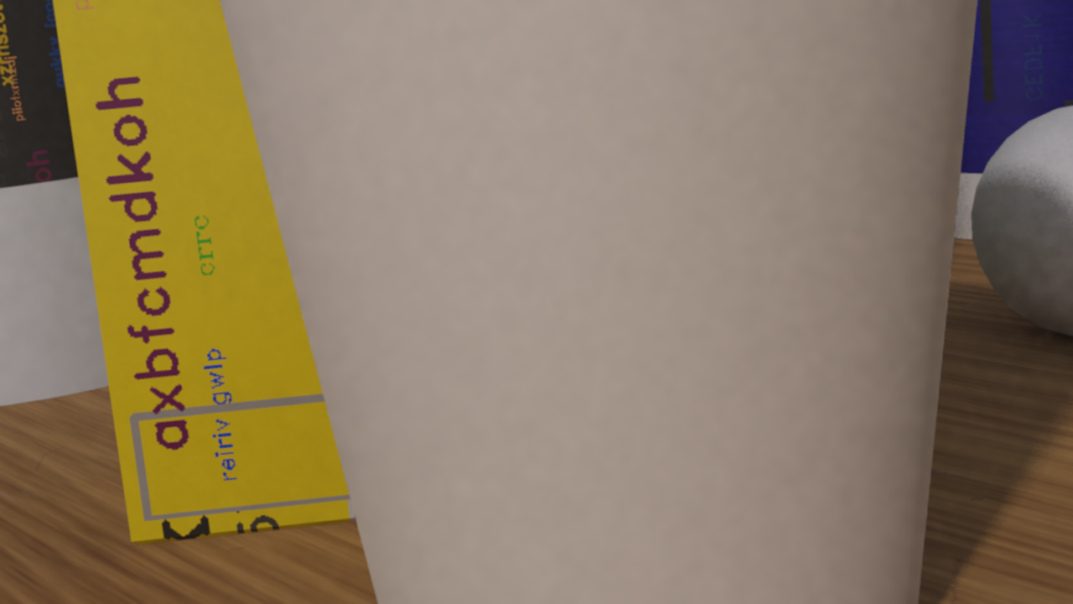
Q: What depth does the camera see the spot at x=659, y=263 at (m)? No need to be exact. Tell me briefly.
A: Roughly 0.15 m from the viewpoint.
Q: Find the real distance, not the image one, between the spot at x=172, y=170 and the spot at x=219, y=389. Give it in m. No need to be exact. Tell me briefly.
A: About 0.03 m, straight-line.
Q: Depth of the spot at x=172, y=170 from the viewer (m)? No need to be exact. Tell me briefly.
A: Somewhere near 0.23 m.
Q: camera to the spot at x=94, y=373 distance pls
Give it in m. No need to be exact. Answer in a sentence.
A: That's 0.33 m.
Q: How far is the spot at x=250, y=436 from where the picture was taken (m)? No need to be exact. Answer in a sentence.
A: The depth is 0.24 m.
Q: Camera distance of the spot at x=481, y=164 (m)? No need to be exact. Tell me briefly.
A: 0.15 m or so.
